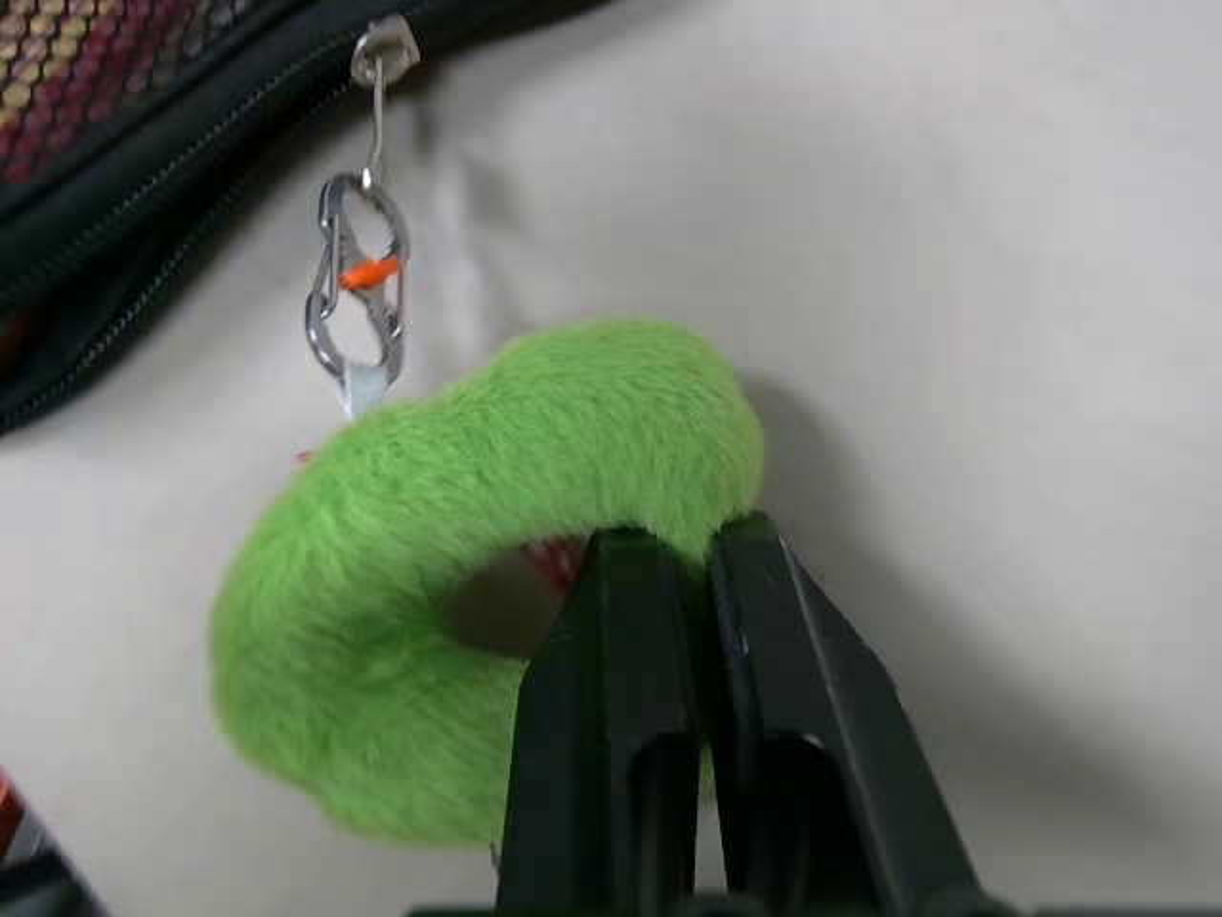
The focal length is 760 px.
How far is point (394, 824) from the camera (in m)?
0.087
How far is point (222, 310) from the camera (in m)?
0.139
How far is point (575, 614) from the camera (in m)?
0.075
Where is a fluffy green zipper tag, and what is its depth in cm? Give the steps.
Position in the image: (493, 547)
Edge pixels: (297, 786), (650, 322)
Size in the image = √((650 − 297)² + (786 − 322)²) = 583 px
True size ≈ 6.9 cm
Depth = focal length × true size ÷ size in the image = 760 × 6.9 ÷ 583 = 9.0 cm
